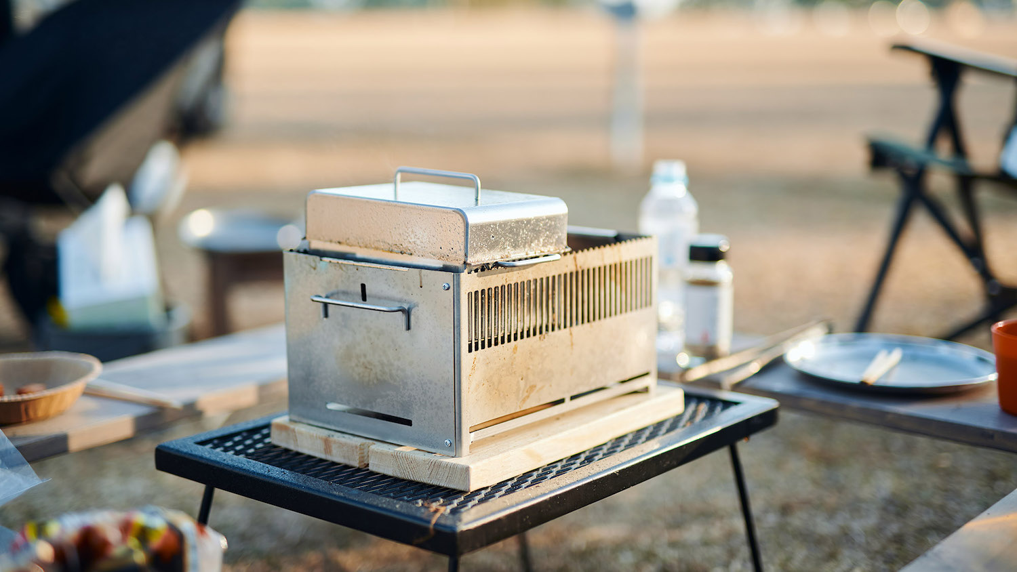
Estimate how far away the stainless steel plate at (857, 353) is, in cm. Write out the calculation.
Edges: (784, 357), (997, 372)
Physical span ≈ 19.8 cm
Apparent span = √((997 − 784)² + (372 − 357)²) = 214 px
Focal length ≈ 2140 px
Distance from the camera = focal length × physical span ÷ apparent span = 2140 × 19.8 ÷ 214 = 198.0 cm
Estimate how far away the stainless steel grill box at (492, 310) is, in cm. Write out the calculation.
Edges: (285, 310), (656, 310)
Physical span ≈ 29.8 cm
Apparent span = 656 − 285 = 371 px
Distance from the camera = focal length × physical span ÷ apparent span = 2140 × 29.8 ÷ 371 = 171.9 cm
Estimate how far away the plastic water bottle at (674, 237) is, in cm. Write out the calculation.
Edges: (668, 159), (668, 352)
Physical span ≈ 19.6 cm
Apparent span = 352 − 159 = 193 px
Distance from the camera = focal length × physical span ÷ apparent span = 2140 × 19.6 ÷ 193 = 217.3 cm
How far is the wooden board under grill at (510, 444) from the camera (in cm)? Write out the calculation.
Edges: (271, 441), (684, 408)
Physical span ≈ 33.6 cm
Apparent span = √((684 − 271)² + (441 − 408)²) = 414 px
Distance from the camera = focal length × physical span ÷ apparent span = 2140 × 33.6 ÷ 414 = 173.7 cm
